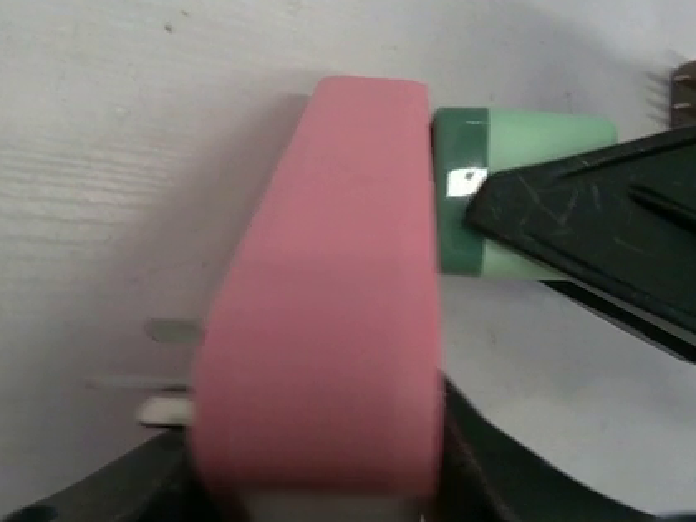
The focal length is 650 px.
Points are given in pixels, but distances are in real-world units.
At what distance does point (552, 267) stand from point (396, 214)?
58mm

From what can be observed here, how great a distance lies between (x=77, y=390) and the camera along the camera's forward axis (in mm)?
156

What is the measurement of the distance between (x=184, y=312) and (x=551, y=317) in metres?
0.144

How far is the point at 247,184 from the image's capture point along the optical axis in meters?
0.182

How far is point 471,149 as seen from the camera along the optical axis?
0.151 meters

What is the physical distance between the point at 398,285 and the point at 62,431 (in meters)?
0.105

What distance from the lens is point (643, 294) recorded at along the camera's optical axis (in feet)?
0.472

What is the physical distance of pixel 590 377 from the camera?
0.260m

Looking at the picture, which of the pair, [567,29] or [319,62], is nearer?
[319,62]

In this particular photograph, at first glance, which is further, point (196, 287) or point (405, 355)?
point (196, 287)

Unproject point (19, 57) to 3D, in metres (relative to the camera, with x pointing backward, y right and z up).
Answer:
(-0.153, -0.076, 0.047)

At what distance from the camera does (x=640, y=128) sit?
0.286 metres

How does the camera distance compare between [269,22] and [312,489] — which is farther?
[269,22]

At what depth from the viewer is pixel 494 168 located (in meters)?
0.151

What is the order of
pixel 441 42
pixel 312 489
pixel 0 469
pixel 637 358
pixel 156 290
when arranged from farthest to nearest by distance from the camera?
pixel 637 358, pixel 441 42, pixel 156 290, pixel 0 469, pixel 312 489

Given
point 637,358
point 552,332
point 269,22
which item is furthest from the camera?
point 637,358

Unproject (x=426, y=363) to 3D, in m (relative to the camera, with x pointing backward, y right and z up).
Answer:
(-0.081, 0.010, -0.013)

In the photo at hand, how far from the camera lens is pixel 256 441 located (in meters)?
0.078

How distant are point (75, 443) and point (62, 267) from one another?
0.138 feet

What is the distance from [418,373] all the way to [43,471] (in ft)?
0.370

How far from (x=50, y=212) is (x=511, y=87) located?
16.6 cm

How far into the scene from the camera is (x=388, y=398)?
0.077 m

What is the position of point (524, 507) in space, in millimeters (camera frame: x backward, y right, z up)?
(-71, 20, -28)
